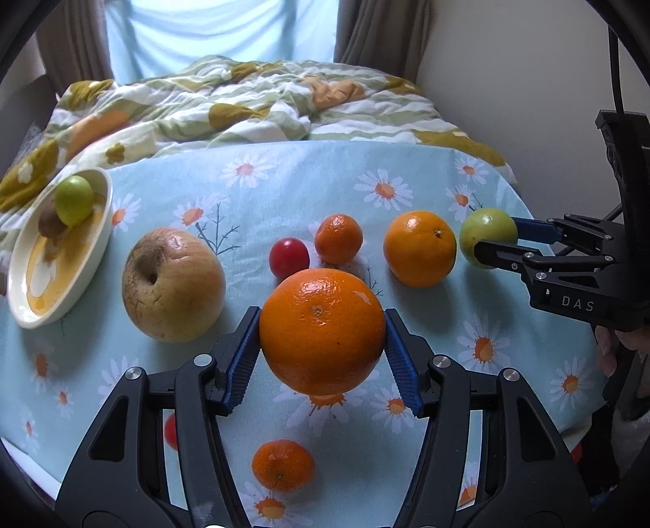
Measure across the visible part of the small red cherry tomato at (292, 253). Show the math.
True span ≈ 2.8 cm
Endpoints: (269, 266), (306, 247)
Span in the image = √((306 - 269)² + (266 - 247)²) = 42 px
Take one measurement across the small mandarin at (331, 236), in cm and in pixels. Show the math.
True span ≈ 3.3 cm
Endpoints: (317, 229), (358, 251)
Span in the image = √((358 - 317)² + (251 - 229)²) = 47 px
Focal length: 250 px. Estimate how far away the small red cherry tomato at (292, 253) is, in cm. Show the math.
Distance from the camera = focal length × true span / span in the image = 250 × 2.8 / 42 = 16.7 cm
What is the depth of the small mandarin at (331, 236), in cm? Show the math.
Distance from the camera = focal length × true span / span in the image = 250 × 3.3 / 47 = 17.6 cm
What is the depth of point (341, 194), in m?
0.238
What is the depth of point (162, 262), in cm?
11.5
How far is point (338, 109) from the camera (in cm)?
70.0
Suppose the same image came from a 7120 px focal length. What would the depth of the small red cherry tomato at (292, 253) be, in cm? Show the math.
Distance from the camera = focal length × true span / span in the image = 7120 × 2.8 / 42 = 474.7 cm
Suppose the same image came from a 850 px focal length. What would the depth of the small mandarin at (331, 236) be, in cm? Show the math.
Distance from the camera = focal length × true span / span in the image = 850 × 3.3 / 47 = 59.7 cm
